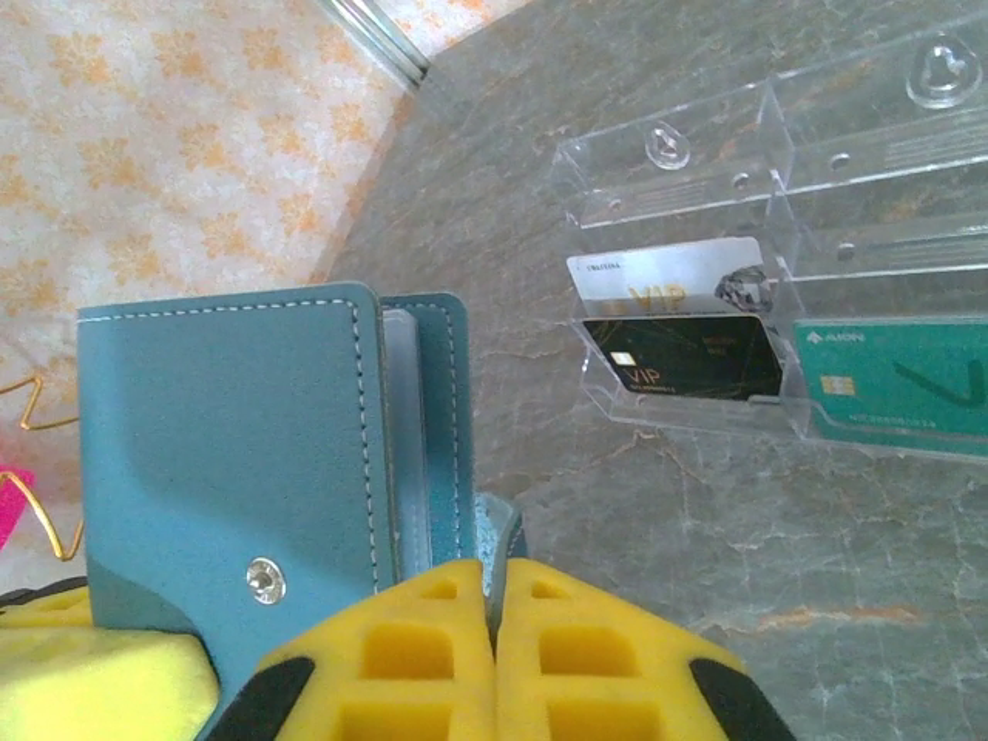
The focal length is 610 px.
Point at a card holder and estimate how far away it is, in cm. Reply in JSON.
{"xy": [238, 448], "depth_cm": 10.8}
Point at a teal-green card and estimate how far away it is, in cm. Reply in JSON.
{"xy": [889, 382], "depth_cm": 20.8}
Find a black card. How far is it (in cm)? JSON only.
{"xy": [673, 355], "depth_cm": 27.1}
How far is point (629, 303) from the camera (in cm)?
27.6
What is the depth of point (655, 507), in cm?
27.9
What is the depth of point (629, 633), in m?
0.069
